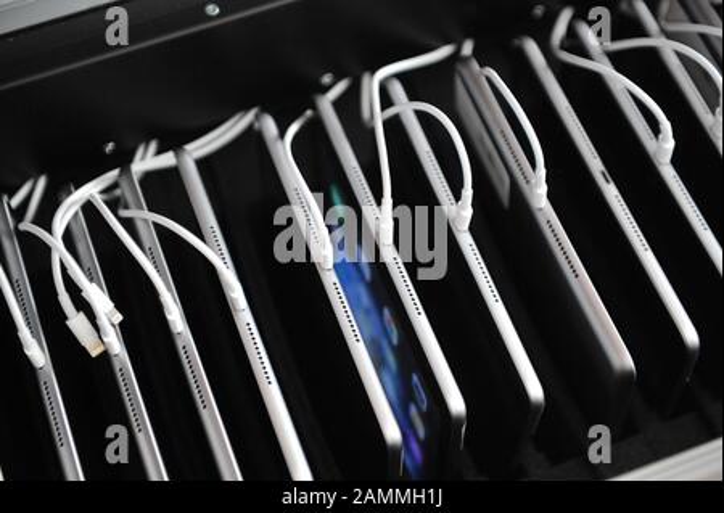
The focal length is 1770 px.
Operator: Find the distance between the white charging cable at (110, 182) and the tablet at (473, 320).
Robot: around 175 mm
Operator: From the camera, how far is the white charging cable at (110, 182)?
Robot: around 795 mm
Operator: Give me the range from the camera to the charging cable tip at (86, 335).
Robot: around 747 mm
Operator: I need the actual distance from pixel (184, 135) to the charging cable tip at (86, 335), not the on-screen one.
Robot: around 113 mm
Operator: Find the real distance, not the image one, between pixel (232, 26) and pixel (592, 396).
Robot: around 229 mm
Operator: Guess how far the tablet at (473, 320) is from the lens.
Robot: around 770 mm
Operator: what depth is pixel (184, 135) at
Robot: around 808 mm
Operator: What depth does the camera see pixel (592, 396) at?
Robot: around 791 mm
